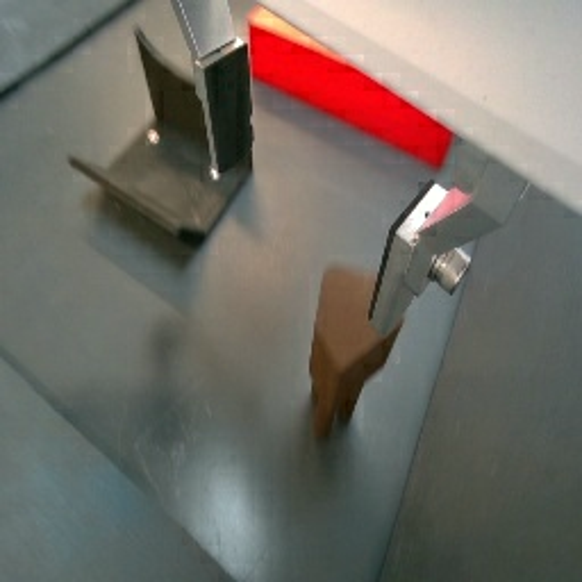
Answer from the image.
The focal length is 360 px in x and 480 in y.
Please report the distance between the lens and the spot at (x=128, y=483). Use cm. 21.4 cm.
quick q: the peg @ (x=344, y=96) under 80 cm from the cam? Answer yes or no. Yes.
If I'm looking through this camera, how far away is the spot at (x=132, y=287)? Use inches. 11.4 in.
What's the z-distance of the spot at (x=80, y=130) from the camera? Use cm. 37.4 cm.
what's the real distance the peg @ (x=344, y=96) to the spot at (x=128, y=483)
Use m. 0.325 m.
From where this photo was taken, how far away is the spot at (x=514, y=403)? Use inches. 8.0 in.
